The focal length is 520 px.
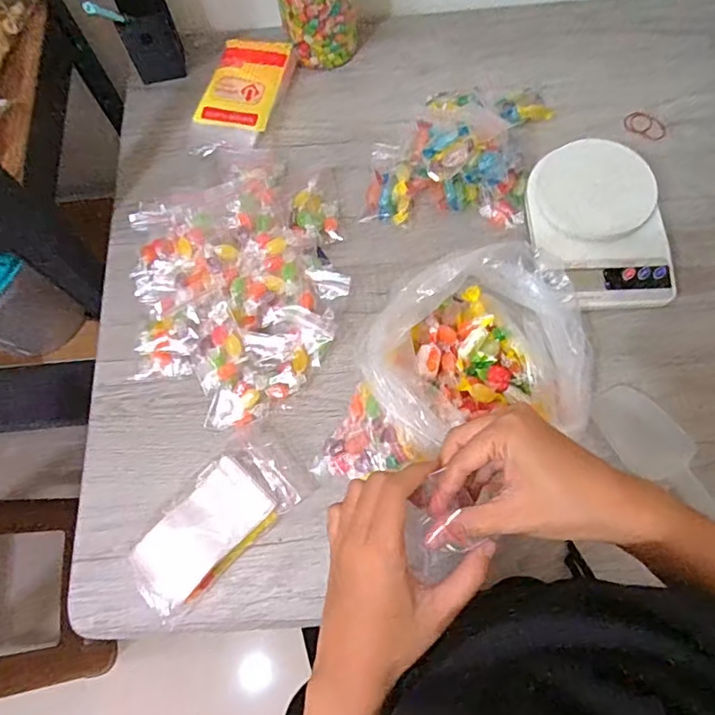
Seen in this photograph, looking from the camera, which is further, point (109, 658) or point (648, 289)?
point (109, 658)

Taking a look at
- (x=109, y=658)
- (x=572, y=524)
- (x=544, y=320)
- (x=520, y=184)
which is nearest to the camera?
(x=572, y=524)

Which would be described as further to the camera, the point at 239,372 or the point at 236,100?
the point at 236,100

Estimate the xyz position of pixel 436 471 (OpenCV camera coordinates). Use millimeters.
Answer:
(48, 70, 319)

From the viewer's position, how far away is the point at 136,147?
2.011 ft

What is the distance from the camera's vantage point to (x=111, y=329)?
53.1 cm

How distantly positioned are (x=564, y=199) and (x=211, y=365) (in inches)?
15.31

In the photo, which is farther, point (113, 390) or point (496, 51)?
point (496, 51)

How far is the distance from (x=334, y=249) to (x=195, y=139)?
226 millimetres

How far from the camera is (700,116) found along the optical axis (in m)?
0.599

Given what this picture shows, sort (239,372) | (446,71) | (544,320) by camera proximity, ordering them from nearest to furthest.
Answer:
1. (544,320)
2. (239,372)
3. (446,71)

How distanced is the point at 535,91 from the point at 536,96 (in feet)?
0.038

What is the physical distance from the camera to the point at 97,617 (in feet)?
1.488

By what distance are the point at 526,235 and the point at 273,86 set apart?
1.103 feet

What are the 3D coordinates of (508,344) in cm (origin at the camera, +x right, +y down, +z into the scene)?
(12.9, -1.2, 44.7)

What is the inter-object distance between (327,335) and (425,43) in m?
0.420

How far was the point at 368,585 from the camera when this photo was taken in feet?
0.959

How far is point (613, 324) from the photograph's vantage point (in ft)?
1.703

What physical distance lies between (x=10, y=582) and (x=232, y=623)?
116.6 cm

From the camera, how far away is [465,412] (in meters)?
0.421

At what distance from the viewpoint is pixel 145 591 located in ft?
1.430

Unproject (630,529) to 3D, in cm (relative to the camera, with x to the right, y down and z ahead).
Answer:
(14.0, 8.8, 26.6)

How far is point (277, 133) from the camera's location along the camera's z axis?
602 millimetres
